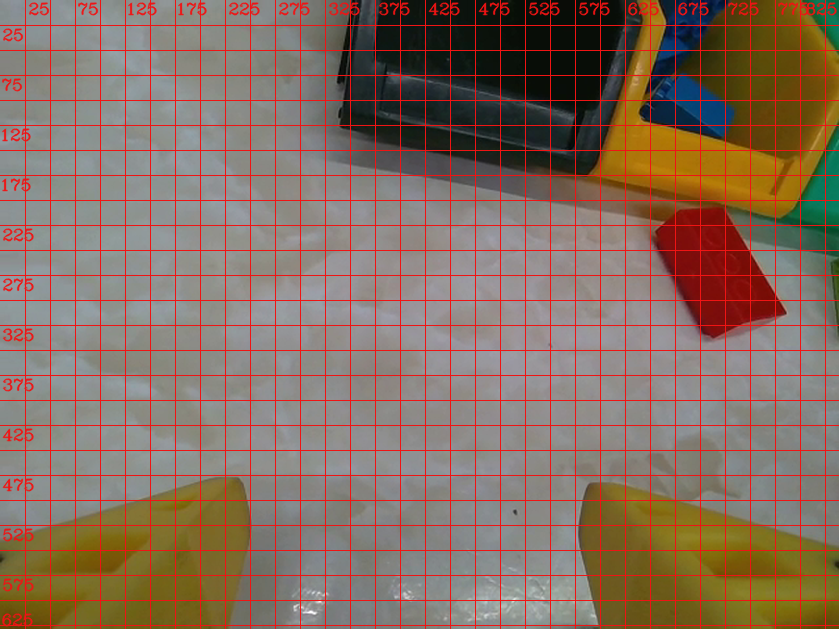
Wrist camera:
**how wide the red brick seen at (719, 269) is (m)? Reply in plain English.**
About 0.038 meters across.

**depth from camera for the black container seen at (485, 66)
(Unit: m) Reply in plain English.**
Estimated at 0.297 meters.

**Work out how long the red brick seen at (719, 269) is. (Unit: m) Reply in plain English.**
I'd say 0.064 meters.

